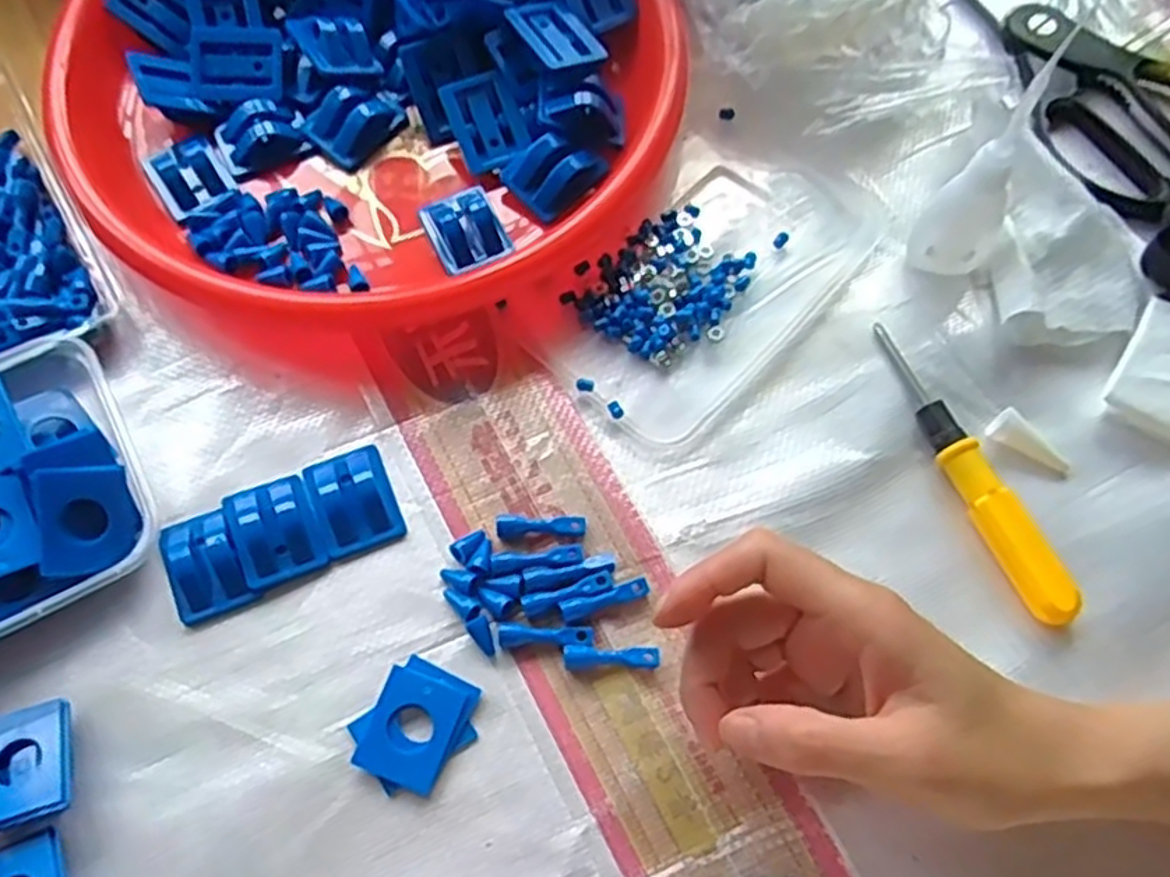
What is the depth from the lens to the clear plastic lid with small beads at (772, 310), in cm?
40.5
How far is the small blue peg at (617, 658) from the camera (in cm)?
34.5
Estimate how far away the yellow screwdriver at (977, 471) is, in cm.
36.5
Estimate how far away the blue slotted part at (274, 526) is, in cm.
36.6
